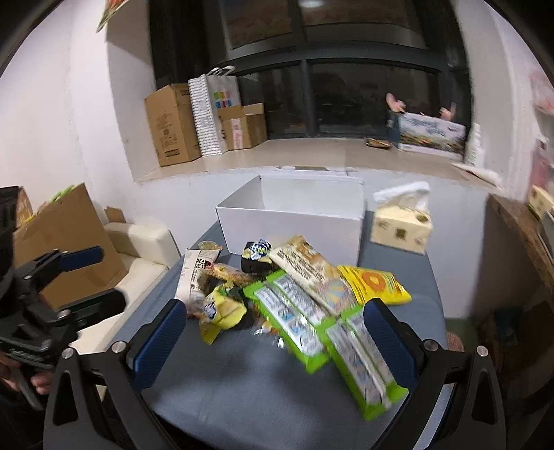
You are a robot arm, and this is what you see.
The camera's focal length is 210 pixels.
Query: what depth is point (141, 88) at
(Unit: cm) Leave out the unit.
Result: 71.0
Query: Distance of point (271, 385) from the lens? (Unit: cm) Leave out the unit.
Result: 23.8
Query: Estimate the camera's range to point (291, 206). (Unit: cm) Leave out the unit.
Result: 58.9
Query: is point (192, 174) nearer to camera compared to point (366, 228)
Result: Nope.
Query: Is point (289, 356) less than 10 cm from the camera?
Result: Nope.
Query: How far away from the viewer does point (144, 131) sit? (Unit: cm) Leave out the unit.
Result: 81.8
